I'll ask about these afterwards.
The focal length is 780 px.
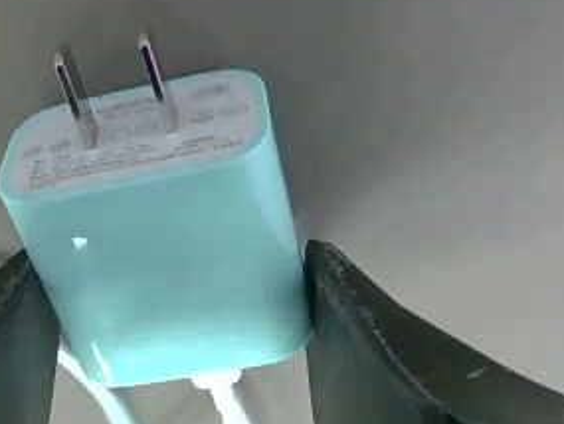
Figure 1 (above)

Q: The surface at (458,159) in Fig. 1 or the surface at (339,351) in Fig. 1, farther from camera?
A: the surface at (458,159) in Fig. 1
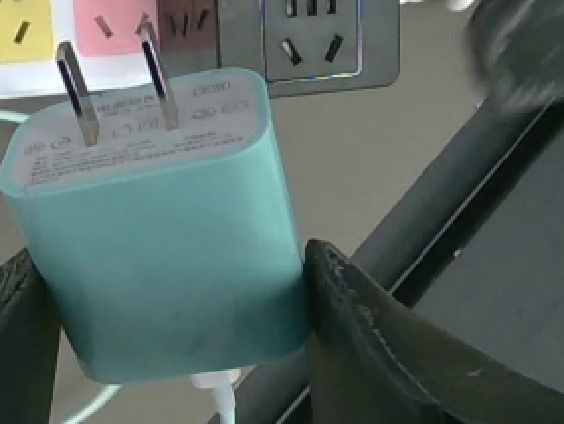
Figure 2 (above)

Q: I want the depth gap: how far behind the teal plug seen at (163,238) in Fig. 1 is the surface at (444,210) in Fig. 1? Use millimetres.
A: 48 mm
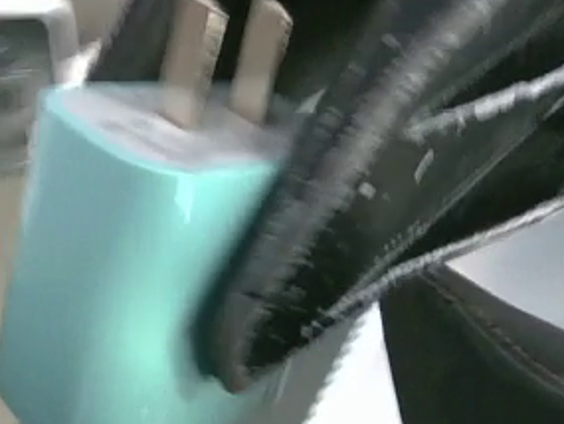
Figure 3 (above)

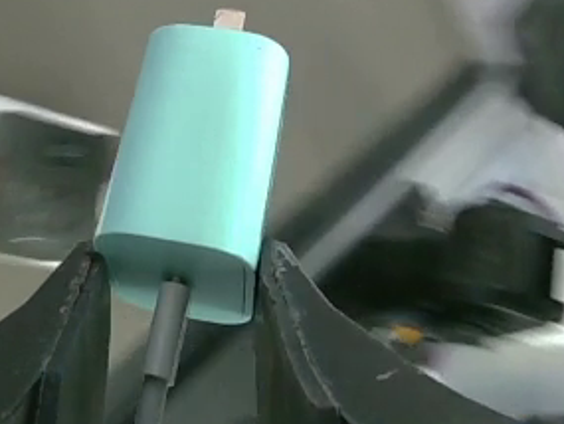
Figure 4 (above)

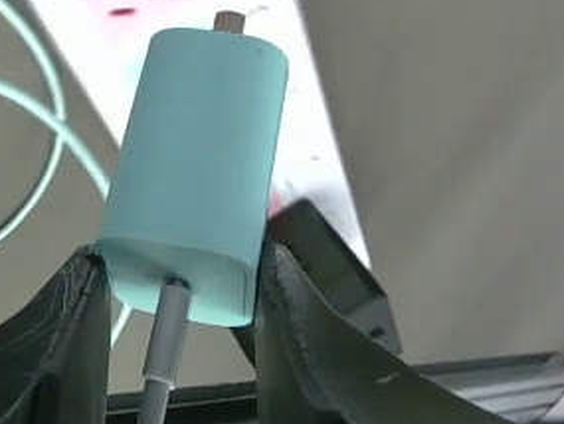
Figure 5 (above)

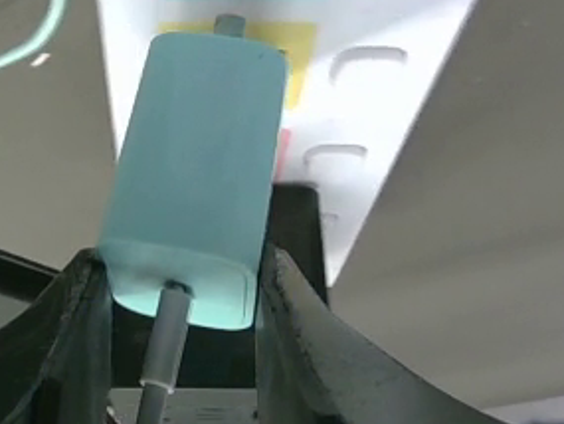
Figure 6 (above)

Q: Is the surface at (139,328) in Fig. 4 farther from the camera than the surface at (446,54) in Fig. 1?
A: yes
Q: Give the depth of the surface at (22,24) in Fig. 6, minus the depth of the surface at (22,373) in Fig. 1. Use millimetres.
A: 90 mm
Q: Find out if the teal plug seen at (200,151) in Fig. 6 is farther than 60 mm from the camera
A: yes
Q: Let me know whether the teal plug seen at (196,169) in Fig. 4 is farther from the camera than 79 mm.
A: yes
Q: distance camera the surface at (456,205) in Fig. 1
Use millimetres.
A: 160 mm
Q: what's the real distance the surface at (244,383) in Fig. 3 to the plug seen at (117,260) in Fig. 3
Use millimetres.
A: 22 mm
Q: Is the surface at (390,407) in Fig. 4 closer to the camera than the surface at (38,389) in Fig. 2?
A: yes
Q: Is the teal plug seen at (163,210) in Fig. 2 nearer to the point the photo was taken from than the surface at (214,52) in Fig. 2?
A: yes
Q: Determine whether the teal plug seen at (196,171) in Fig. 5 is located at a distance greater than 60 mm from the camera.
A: yes
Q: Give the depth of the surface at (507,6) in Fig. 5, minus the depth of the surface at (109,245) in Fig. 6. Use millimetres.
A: 261 mm
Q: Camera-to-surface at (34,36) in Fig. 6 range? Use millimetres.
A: 201 mm
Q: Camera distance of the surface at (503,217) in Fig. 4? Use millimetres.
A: 498 mm
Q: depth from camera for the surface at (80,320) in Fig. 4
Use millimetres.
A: 103 mm
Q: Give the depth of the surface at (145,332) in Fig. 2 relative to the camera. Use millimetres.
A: 123 mm
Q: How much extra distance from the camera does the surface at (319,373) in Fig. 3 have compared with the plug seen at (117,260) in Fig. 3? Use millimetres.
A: 391 mm
